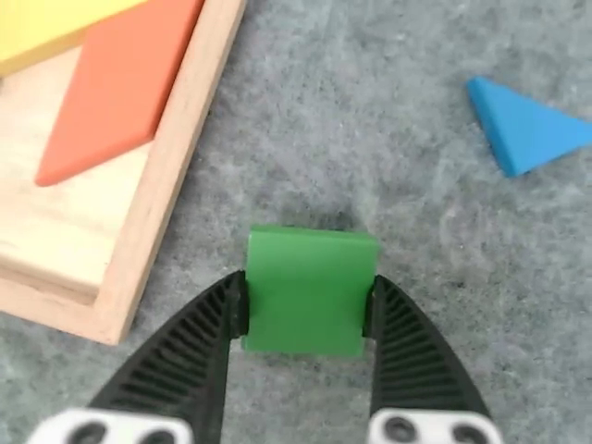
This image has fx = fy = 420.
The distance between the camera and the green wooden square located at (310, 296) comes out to 12.2 centimetres.
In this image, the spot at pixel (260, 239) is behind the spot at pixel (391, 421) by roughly 4.5 centimetres.
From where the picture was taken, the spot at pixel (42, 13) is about 12.8 centimetres away.
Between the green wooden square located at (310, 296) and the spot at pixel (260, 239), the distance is 2.2 centimetres.
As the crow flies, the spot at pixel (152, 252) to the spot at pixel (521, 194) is 12.6 centimetres.
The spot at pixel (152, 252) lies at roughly 13.1 centimetres from the camera.
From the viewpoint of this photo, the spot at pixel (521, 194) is 14.7 centimetres away.
